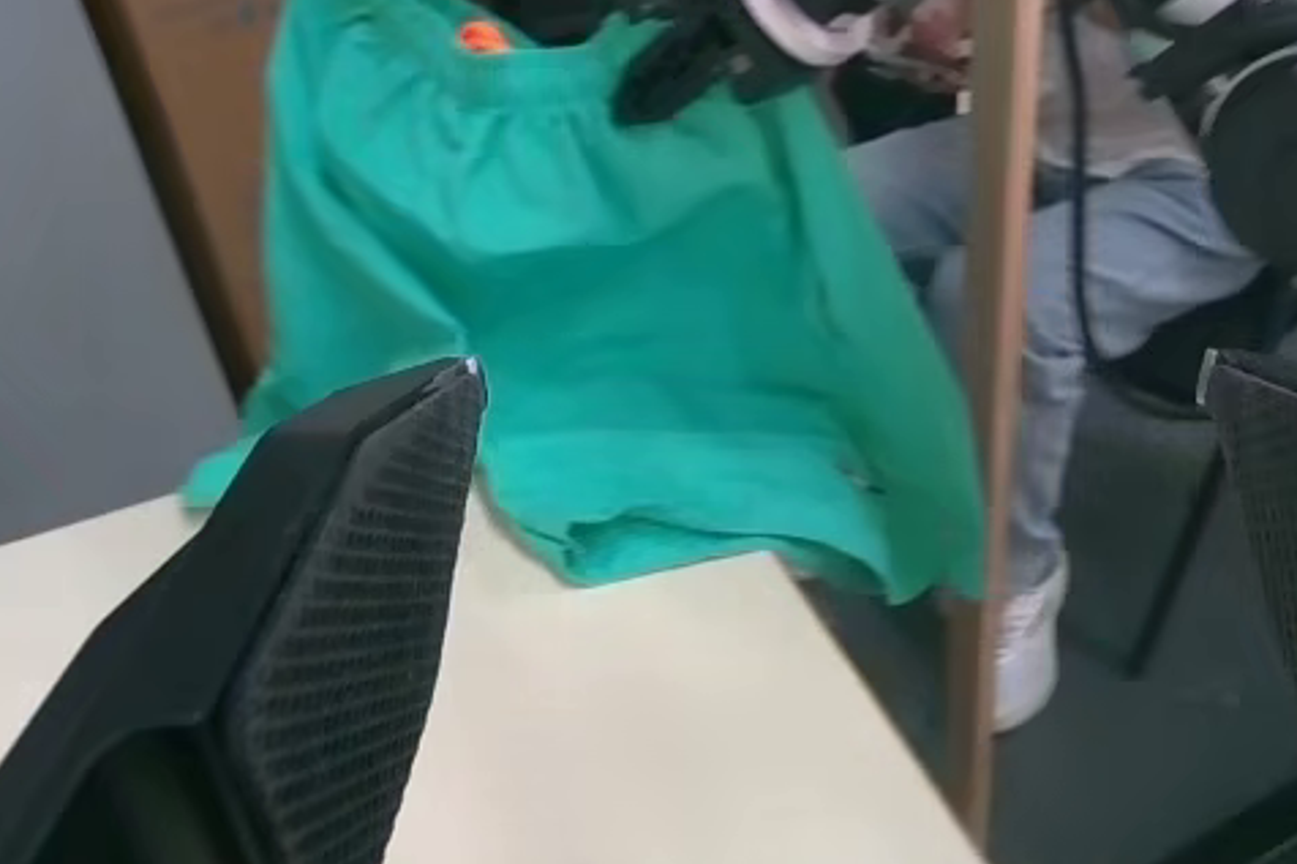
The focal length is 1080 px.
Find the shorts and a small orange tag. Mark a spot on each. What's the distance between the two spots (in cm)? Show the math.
Shorts: pixel (603, 306), depth ~ 48.5 cm
Small orange tag: pixel (470, 39), depth ~ 48.3 cm
Gap in the image plane ~ 13.5 cm
Depth gap = 48.5 - 48.3 = 0.2 cm
Distance = sqrt(gap in the image plane**2 + depth gap**2) = sqrt(13.5**2 + 0.2**2) = 13.5 cm
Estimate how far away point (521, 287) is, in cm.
47.8
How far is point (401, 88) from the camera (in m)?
0.49
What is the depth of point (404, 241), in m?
0.48
